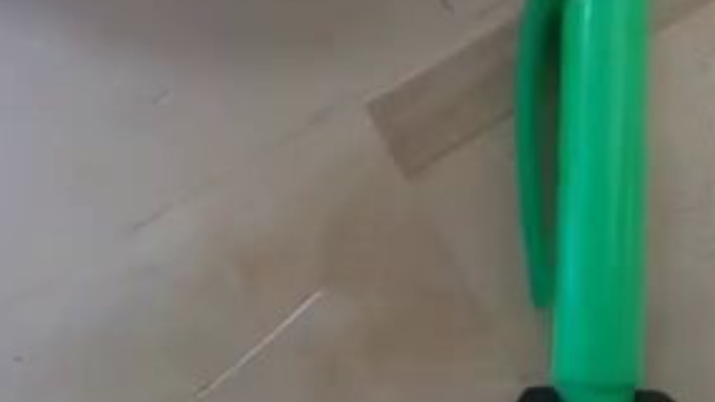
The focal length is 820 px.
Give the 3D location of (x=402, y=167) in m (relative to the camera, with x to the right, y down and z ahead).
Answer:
(0.007, -0.004, 0.113)

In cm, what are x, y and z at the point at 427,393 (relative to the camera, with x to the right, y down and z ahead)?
(1.0, 2.6, 10.9)

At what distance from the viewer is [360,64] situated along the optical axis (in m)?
0.115

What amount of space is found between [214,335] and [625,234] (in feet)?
0.189

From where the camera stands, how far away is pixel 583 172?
0.099m

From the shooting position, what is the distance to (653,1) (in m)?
0.107

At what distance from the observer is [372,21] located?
0.115 meters

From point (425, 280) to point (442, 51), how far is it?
31mm

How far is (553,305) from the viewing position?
0.106 meters

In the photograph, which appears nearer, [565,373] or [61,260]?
[565,373]

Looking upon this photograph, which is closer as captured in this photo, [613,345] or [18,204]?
[613,345]

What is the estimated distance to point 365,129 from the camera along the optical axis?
11.4 cm

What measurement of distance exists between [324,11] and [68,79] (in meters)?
0.037

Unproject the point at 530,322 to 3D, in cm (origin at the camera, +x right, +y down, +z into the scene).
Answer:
(2.3, 1.6, 10.7)

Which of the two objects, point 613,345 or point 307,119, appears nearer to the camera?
point 613,345

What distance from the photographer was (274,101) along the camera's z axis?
11.7cm

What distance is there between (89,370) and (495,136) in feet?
0.213

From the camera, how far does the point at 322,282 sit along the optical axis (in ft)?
0.373

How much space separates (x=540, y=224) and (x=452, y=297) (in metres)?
0.015

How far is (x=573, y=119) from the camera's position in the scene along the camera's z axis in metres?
0.101

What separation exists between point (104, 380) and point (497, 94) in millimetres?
67
